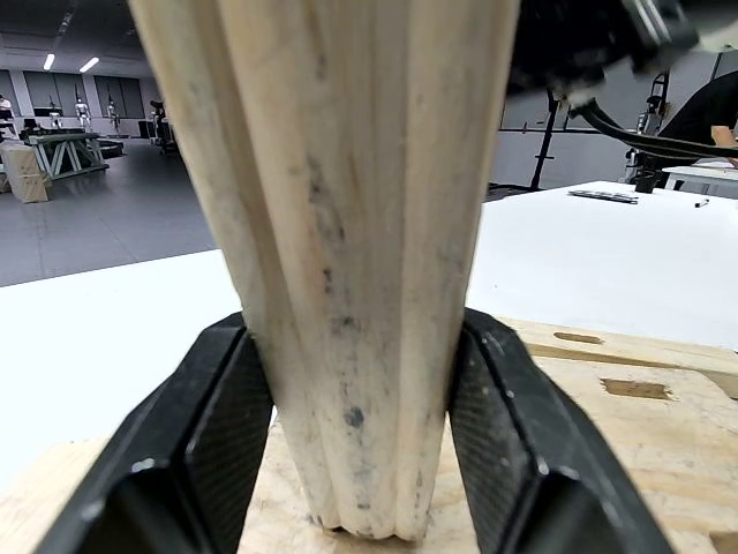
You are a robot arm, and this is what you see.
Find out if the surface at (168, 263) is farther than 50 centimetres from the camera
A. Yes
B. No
B
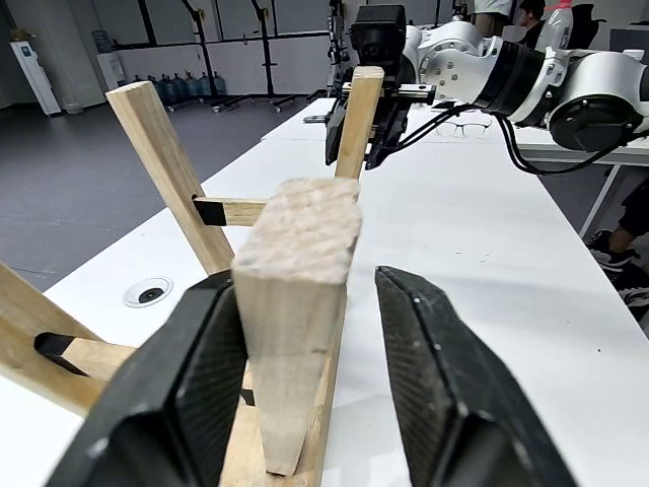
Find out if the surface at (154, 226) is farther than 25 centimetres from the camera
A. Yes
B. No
A
